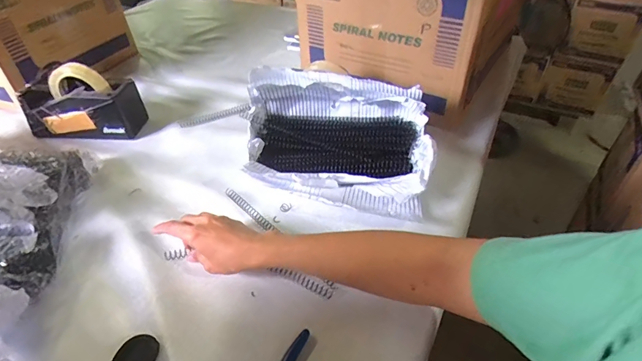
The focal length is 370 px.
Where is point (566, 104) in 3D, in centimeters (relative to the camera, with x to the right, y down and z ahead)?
(122.6, -37.8, 186.8)

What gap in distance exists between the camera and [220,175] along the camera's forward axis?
60.0 cm

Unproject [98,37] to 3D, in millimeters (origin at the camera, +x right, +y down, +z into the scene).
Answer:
(-503, -324, 847)

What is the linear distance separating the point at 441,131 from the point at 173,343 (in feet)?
1.785

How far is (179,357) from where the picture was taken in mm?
389

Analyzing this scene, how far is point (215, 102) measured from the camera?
0.786 metres

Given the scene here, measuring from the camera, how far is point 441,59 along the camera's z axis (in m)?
0.592

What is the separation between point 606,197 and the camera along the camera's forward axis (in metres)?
1.076

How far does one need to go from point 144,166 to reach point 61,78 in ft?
0.715

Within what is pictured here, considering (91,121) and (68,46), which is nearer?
(91,121)

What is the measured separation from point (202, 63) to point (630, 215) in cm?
128.0

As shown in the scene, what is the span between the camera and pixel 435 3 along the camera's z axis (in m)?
0.545

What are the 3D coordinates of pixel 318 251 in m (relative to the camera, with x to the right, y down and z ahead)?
(-0.002, 0.072, 0.379)

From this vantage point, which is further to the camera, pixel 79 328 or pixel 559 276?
pixel 79 328

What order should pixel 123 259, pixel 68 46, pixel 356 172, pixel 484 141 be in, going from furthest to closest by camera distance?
pixel 68 46 → pixel 484 141 → pixel 356 172 → pixel 123 259

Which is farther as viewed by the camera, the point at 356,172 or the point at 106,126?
the point at 106,126

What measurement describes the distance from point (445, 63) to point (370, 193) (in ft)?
0.806

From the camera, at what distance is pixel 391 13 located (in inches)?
23.84

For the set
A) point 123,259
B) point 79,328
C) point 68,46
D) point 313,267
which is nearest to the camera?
point 313,267

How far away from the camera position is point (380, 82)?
22.36 inches

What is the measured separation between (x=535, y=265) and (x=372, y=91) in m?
0.383

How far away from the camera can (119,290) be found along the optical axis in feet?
1.481

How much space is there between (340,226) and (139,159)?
37.3cm
